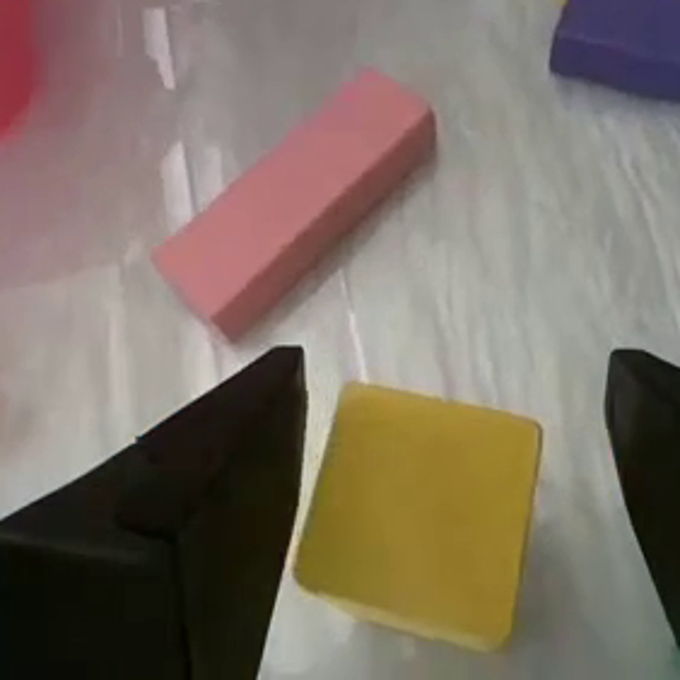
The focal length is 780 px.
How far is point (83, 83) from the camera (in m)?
0.232
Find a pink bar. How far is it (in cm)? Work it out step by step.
Location: (237, 259)
Edge pixels: (186, 303), (421, 99)
Size in the image = √((421 - 186)² + (303 - 99)²) = 311 px
True size ≈ 7.6 cm
Depth = focal length × true size / size in the image = 780 × 7.6 / 311 = 19.1 cm
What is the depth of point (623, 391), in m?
0.100
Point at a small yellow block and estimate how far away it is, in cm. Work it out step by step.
Location: (413, 546)
Edge pixels: (395, 626), (451, 404)
Size in the image = √((451 - 395)² + (626 - 404)²) = 229 px
True size ≈ 2.9 cm
Depth = focal length × true size / size in the image = 780 × 2.9 / 229 = 9.9 cm
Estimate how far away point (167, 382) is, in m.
0.186
